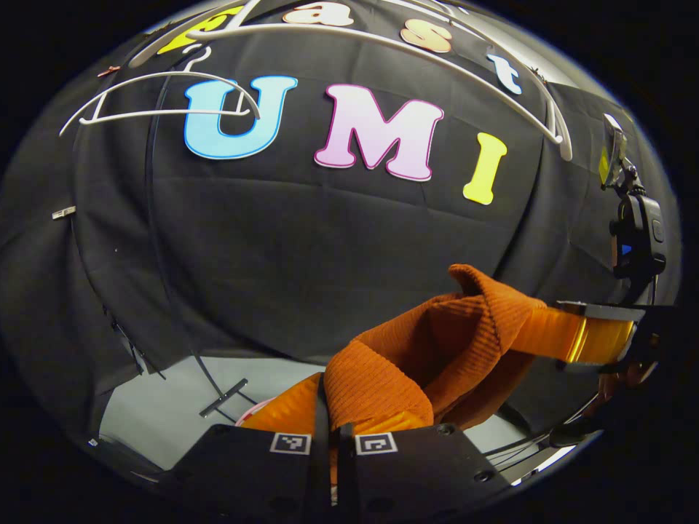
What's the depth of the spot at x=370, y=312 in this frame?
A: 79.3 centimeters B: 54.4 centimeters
A: 79.3 centimeters
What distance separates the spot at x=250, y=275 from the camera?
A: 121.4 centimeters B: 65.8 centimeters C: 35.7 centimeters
B: 65.8 centimeters
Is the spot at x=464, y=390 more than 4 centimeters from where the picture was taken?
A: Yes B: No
A: Yes
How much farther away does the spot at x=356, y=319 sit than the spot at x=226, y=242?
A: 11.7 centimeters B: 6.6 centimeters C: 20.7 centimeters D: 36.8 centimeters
C: 20.7 centimeters
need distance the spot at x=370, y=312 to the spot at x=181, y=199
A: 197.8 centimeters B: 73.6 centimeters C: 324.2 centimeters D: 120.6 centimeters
B: 73.6 centimeters
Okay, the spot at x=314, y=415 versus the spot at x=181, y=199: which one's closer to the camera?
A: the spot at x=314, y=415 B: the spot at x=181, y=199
A: the spot at x=314, y=415
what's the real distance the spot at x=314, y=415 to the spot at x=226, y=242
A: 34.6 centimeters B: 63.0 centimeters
B: 63.0 centimeters
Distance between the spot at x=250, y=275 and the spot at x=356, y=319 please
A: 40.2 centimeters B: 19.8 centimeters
A: 40.2 centimeters
